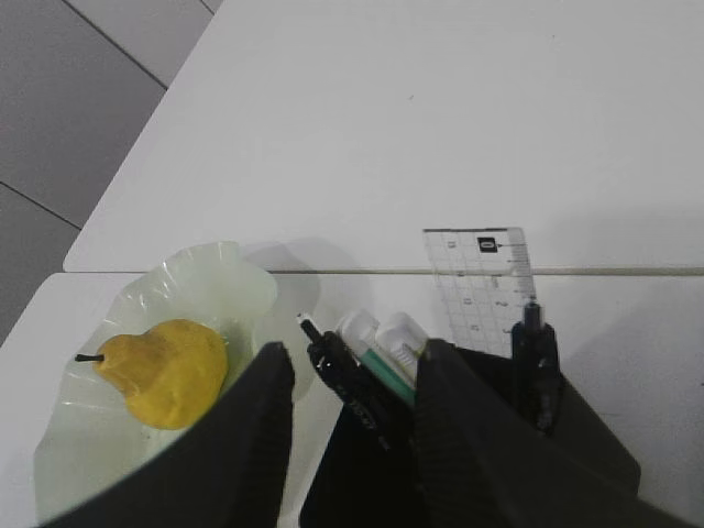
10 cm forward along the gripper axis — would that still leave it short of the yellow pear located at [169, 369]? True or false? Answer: True.
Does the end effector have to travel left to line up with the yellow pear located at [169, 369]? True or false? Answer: True.
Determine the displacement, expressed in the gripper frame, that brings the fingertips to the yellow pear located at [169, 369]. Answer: 11.4 cm left; 14.9 cm down; 19.3 cm forward.
